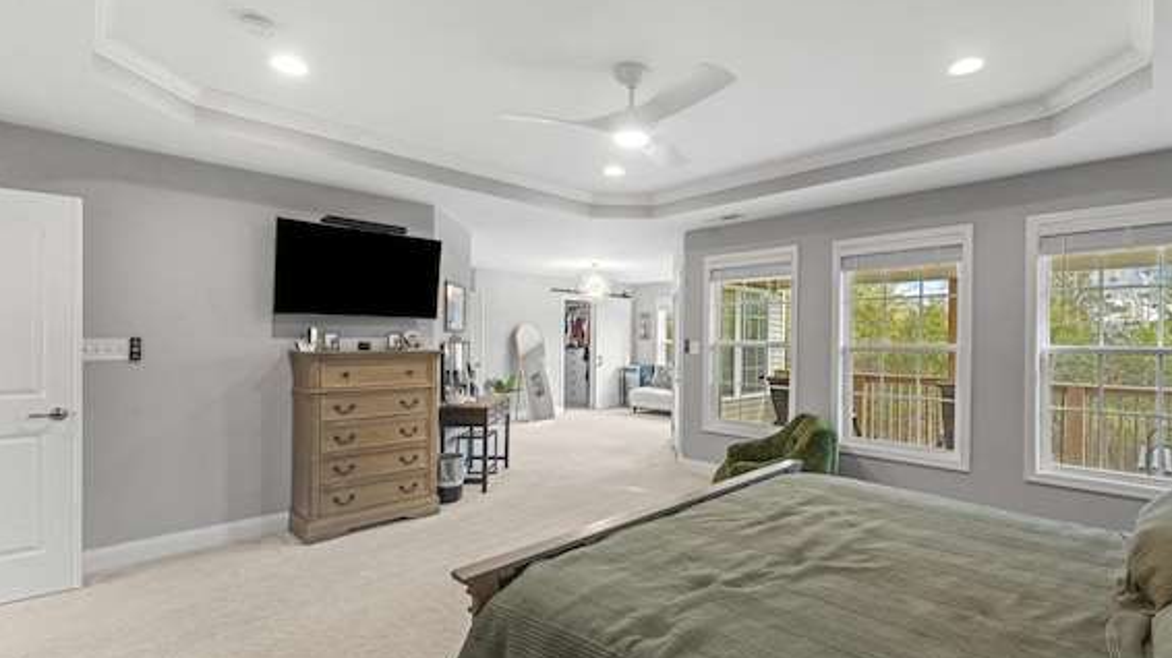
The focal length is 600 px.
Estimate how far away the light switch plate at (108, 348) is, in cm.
333.2
